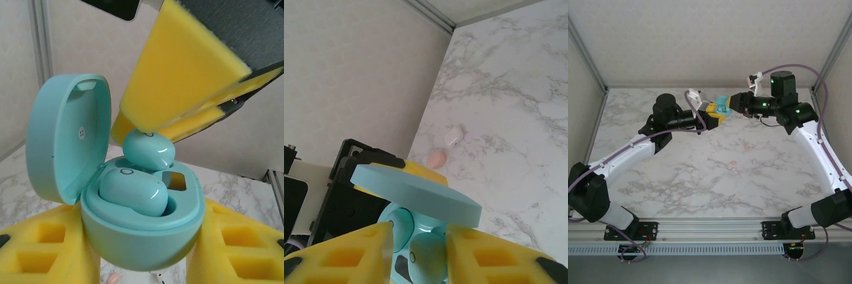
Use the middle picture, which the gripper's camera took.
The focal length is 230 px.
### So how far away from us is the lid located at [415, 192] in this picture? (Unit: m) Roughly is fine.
0.07 m.

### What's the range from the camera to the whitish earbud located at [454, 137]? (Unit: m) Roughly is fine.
0.63 m.

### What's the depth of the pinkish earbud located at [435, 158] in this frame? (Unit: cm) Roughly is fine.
64 cm.

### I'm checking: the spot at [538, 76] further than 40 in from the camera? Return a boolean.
False

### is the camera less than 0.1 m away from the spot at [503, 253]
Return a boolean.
True

